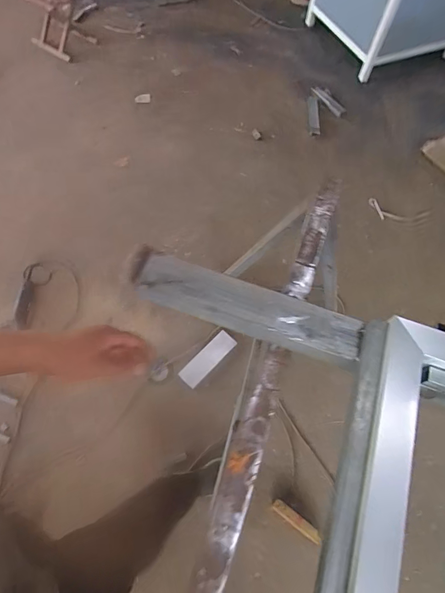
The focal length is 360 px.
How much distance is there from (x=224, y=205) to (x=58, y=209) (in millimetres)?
886

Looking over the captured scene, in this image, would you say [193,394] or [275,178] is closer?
[193,394]

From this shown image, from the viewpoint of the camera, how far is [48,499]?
1.176m

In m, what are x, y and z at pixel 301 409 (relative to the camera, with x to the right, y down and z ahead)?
(0.313, 0.448, 1.404)

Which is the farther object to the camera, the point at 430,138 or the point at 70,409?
the point at 430,138

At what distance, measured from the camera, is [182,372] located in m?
1.403

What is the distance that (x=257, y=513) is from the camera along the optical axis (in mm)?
1199

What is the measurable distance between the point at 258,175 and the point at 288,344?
160.3 centimetres

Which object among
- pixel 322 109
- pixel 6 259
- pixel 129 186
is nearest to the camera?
pixel 6 259

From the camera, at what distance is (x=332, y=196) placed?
85.6 cm

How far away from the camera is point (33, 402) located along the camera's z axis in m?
1.338

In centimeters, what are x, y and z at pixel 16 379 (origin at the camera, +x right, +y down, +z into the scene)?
(-77.9, 31.5, 134.4)

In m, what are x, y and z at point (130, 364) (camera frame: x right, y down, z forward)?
(-0.121, 0.089, 0.465)

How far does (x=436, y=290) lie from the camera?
1.962 meters

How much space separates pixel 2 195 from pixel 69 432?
1346 mm

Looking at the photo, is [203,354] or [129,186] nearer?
[203,354]

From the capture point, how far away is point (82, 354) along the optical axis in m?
0.434

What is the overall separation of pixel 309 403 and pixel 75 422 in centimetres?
89.3

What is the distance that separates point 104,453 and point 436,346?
3.734 feet

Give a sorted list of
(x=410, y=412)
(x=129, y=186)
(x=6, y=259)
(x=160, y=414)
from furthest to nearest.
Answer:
1. (x=129, y=186)
2. (x=6, y=259)
3. (x=160, y=414)
4. (x=410, y=412)

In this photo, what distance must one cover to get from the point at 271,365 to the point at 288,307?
11.3 centimetres

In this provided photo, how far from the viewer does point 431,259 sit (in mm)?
1969

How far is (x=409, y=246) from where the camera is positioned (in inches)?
78.26
